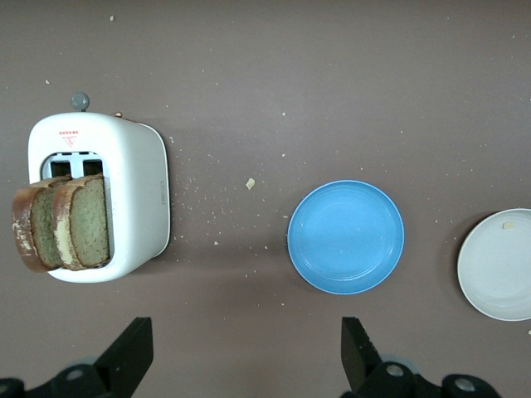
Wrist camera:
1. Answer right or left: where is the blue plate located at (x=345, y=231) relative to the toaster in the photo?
Right
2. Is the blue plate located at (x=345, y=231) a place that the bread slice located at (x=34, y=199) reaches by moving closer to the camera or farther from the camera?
Farther
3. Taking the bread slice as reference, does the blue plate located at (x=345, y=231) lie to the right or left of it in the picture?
Right
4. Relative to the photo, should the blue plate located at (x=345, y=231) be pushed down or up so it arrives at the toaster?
Up
